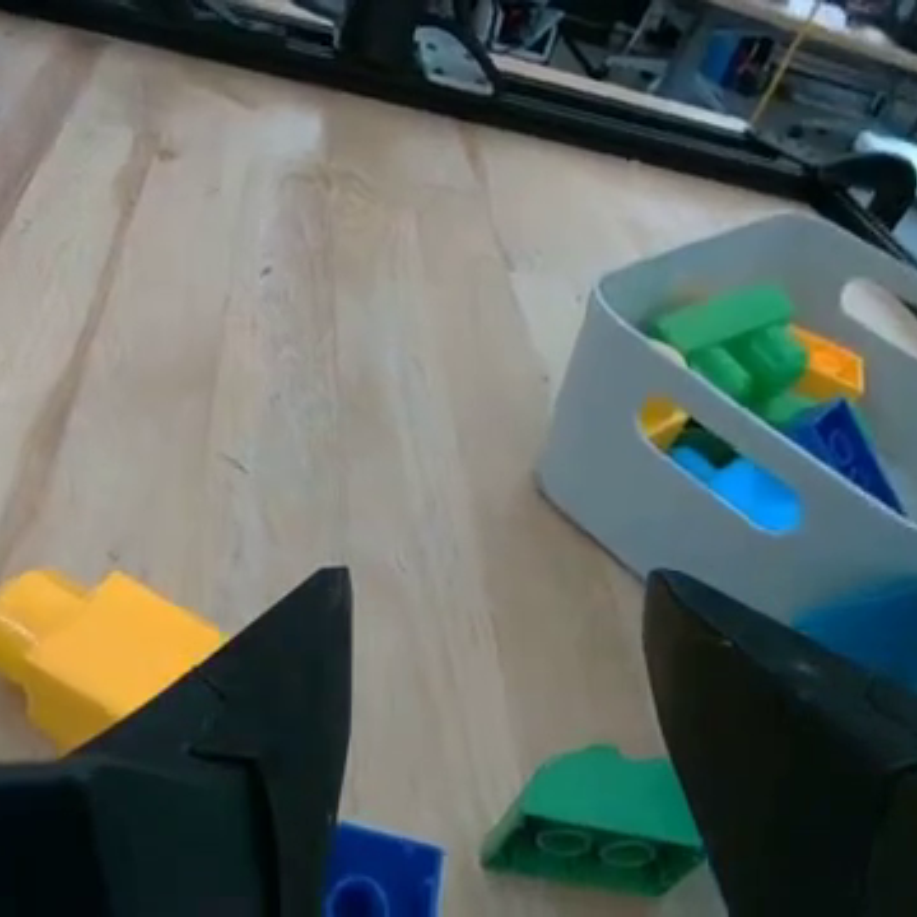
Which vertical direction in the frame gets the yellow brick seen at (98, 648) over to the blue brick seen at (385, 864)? down
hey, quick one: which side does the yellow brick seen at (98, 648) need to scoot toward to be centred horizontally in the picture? right
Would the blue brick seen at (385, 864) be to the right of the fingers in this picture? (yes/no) no
